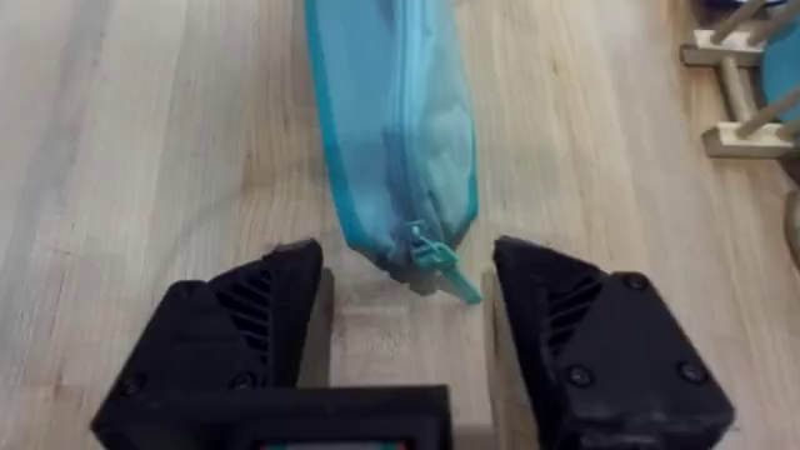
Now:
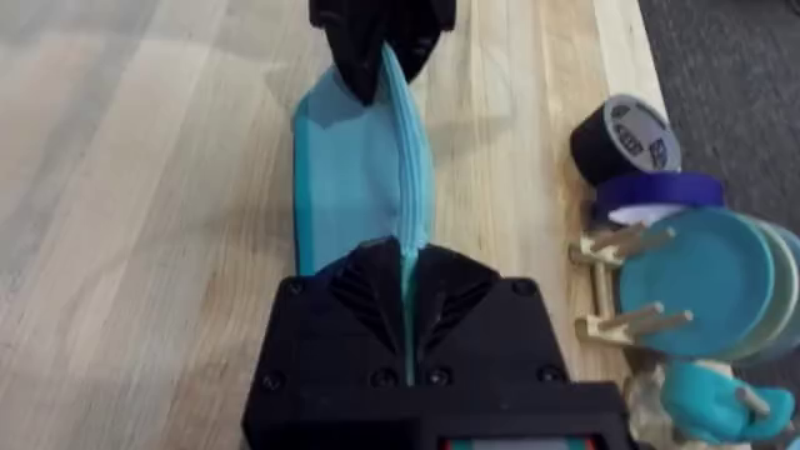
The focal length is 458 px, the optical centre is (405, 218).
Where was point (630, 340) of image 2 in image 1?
[789, 143]
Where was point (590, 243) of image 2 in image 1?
[709, 33]
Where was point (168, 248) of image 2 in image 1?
[197, 137]
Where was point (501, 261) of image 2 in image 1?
[588, 83]
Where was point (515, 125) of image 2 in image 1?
out of view
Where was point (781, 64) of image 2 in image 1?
out of view
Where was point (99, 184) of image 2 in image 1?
[118, 88]
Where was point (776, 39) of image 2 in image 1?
out of view
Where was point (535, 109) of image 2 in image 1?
out of view
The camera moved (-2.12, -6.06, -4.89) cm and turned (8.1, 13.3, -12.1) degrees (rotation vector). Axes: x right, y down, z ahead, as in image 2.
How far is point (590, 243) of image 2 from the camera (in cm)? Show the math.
Same point in image 1: (709, 33)
Lens distortion: small
Corrected for the turn = (709, 33) rotated by (-8.1, -13.3, 12.1) degrees = (587, 168)
Disparity in y = 168 - 243 = -75 px
Pixels from centre = 168 - 218 = -50 px
Depth = (focal length · move down - pixels from centre · move ahead) / disparity = (458 · (-6.06) - (-50) · (-4.89)) / (-75) = (-2775.48 - 244.5) / (-75) = -3019.98 / (-75) = 40.3 cm
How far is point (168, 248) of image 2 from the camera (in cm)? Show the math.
Same point in image 1: (197, 137)
Lens distortion: small
Corrected for the turn = (197, 137) rotated by (-8.1, -13.3, 12.1) degrees = (77, 137)
Disparity in y = 137 - 248 = -111 px
Pixels from centre = 137 - 218 = -81 px
Depth = (focal length · move down - pixels from centre · move ahead) / disparity = (458 · (-6.06) - (-81) · (-4.89)) / (-111) = (-2775.48 - 396.09) / (-111) = -3171.57 / (-111) = 28.6 cm
